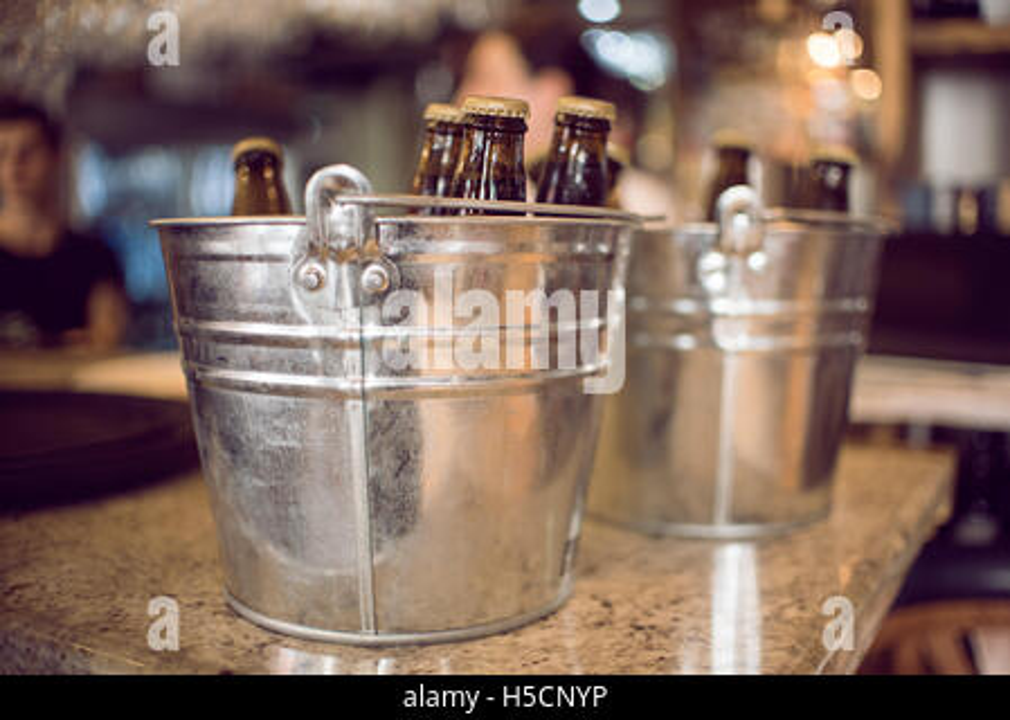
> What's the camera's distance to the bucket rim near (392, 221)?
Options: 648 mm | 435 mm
648 mm
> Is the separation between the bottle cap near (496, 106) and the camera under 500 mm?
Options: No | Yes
No
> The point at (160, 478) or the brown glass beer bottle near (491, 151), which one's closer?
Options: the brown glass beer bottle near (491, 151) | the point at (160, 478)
the brown glass beer bottle near (491, 151)
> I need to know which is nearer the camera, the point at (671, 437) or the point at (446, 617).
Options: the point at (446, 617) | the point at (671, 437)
the point at (446, 617)
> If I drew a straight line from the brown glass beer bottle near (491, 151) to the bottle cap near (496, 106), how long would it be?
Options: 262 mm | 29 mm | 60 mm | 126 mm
29 mm
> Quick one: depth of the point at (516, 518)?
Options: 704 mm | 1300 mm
704 mm
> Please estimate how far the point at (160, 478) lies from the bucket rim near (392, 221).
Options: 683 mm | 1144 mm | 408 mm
408 mm
